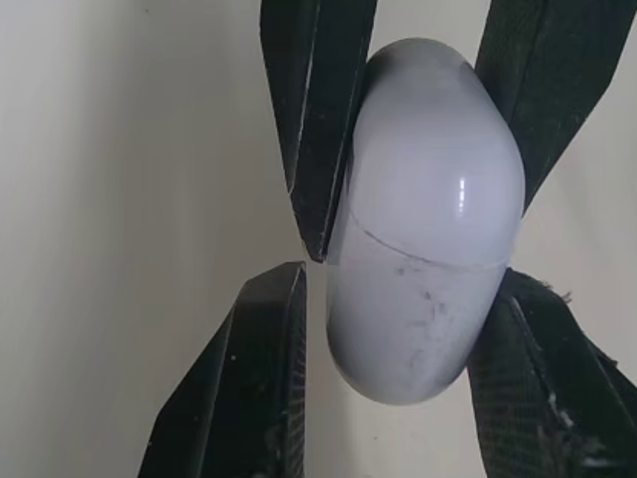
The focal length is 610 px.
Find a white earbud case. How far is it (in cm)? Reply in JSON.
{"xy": [426, 215], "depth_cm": 6.5}
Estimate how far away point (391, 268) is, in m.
0.07
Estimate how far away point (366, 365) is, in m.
0.08
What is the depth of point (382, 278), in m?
0.07
